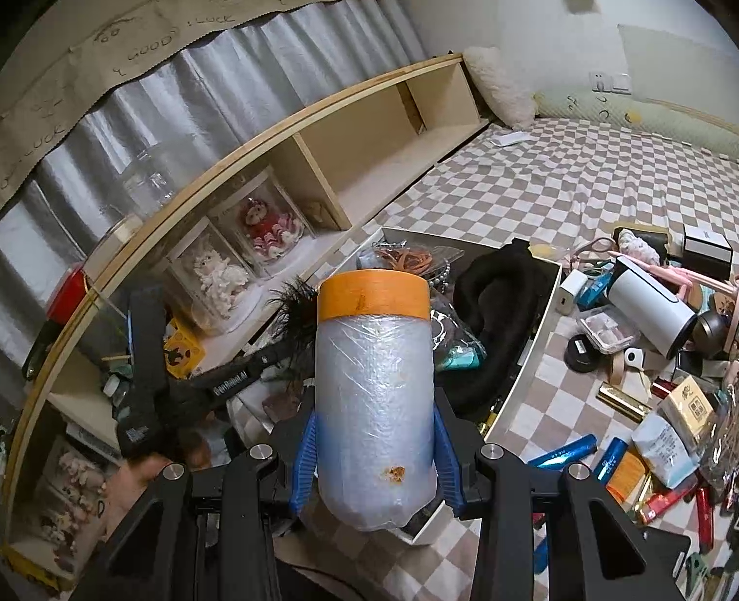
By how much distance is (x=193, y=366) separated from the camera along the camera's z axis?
549 mm

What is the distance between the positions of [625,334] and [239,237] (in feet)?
2.291

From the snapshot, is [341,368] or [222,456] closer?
[341,368]

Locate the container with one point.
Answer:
[529, 368]

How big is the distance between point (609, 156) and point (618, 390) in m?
0.698

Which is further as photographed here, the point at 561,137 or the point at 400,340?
the point at 561,137

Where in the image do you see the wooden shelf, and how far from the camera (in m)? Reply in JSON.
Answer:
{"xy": [363, 144], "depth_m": 0.906}

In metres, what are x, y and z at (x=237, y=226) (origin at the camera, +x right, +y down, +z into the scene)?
(-0.286, -0.163, 0.594)

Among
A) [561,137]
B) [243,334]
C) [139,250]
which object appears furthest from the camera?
[561,137]

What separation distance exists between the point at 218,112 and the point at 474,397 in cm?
87.9

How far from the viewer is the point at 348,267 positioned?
40.8 cm

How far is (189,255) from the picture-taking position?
526 mm

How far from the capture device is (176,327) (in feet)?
1.836

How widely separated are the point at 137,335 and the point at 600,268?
548 mm

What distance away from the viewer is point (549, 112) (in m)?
0.811

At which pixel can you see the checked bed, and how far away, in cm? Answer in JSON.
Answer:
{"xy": [543, 178], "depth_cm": 57.9}

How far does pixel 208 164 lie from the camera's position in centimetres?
66.7

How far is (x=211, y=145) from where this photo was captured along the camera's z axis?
657 mm

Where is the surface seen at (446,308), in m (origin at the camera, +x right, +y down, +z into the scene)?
(0.067, 0.007, 0.254)

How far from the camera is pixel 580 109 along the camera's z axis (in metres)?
0.711

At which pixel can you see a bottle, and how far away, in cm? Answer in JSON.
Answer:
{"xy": [373, 397], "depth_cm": 8.6}
